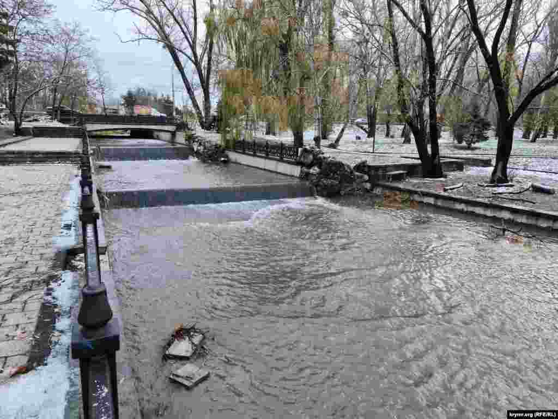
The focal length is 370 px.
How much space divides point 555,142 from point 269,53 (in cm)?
2268

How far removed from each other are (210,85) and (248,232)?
22.9 meters

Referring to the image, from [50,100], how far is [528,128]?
254 ft

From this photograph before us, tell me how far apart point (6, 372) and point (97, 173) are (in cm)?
1407

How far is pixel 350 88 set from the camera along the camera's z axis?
23906 millimetres

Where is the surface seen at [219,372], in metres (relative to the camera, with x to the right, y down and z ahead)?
(-0.68, 1.86, 4.20)

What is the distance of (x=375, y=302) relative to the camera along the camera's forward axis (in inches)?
229

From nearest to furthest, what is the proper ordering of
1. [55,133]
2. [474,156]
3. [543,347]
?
[543,347] → [474,156] → [55,133]

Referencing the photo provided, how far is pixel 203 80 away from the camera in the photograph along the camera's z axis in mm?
29672

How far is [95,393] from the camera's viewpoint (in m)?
1.94

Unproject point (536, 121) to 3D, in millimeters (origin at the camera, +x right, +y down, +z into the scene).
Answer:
(14542, -4970, 20750)

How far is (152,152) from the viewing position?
835 inches

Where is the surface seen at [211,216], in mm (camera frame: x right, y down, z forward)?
(-1930, 211, 10539)

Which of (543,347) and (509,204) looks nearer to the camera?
(543,347)

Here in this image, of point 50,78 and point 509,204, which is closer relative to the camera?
point 509,204

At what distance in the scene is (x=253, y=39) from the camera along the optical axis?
17750 mm

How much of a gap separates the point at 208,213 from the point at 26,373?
7849 millimetres

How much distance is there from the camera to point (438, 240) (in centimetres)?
878

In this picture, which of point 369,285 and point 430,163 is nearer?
point 369,285

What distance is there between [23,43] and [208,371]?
2828 centimetres

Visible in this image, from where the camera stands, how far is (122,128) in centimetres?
3031

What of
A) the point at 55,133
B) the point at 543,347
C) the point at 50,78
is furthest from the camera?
the point at 50,78

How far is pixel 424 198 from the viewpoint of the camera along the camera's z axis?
12.1 metres
